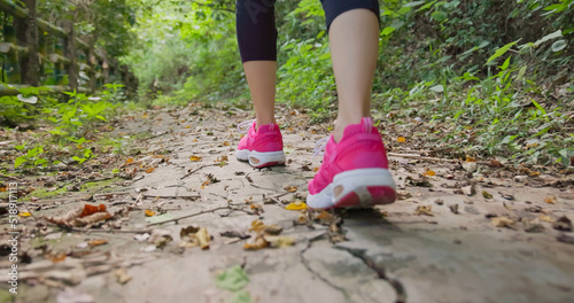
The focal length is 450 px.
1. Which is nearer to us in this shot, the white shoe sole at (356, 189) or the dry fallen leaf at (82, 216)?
The white shoe sole.
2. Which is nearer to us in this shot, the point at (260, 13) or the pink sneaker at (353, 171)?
The pink sneaker at (353, 171).
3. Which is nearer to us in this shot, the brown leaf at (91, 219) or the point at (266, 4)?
The brown leaf at (91, 219).
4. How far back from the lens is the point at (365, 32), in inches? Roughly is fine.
~22 in.
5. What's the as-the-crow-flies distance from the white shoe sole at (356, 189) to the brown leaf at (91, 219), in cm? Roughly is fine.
~35 cm.
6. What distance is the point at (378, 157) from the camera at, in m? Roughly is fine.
~0.54 m.
